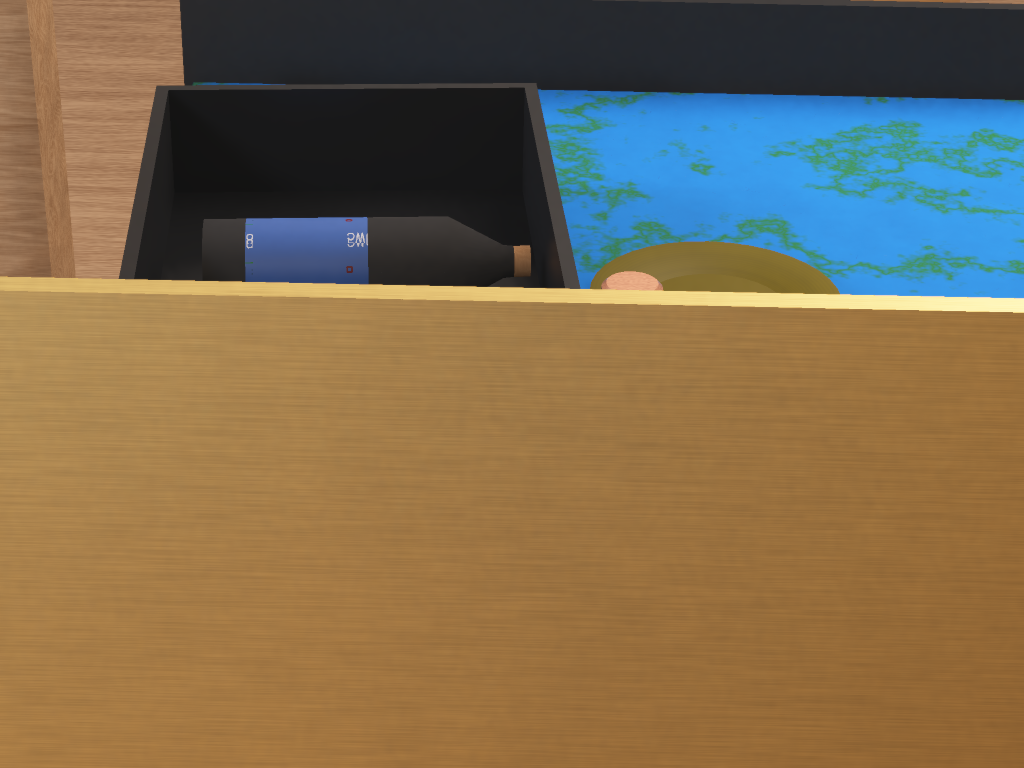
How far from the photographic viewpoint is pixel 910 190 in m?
2.407

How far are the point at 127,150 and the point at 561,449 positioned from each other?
3046 millimetres

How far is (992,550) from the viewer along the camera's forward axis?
1484mm

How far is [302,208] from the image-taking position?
2.327 m

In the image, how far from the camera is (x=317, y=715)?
61.27 inches

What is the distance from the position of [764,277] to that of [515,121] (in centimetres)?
33.7

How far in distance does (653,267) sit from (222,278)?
0.436m

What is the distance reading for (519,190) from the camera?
237.9 cm

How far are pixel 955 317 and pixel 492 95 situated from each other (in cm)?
101.1

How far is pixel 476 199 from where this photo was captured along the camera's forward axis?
7.730 ft

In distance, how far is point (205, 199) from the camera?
92.21 inches

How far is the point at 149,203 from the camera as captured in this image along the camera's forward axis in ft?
6.779

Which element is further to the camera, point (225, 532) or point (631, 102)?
point (631, 102)

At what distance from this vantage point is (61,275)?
3.344 m

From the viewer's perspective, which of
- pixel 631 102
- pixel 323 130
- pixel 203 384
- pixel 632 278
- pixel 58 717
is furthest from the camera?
pixel 631 102

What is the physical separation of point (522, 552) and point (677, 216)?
0.911m

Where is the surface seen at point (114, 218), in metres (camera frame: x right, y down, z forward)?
(-0.735, -0.306, 4.067)

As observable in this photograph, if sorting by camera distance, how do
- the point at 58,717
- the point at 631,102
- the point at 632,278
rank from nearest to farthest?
the point at 58,717, the point at 632,278, the point at 631,102

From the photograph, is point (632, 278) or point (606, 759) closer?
point (606, 759)

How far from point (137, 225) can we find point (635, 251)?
1.684 feet

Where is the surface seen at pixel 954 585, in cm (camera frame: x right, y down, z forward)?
(30.1, 13.7, 149.8)

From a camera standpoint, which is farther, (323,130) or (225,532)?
(323,130)

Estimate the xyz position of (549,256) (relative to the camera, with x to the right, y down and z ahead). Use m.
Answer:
(0.035, -0.119, 2.061)
